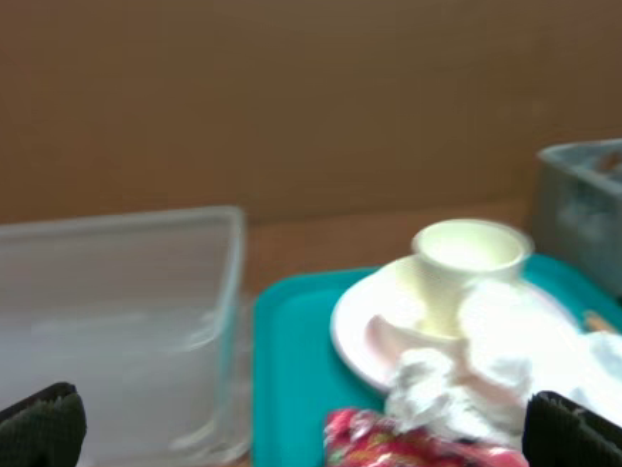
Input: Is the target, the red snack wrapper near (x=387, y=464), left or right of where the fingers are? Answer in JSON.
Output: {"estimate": "right"}
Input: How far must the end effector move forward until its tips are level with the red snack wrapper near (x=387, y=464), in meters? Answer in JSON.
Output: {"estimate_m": 0.100}
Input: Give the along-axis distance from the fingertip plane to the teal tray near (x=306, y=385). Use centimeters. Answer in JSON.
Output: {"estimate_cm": 19.5}
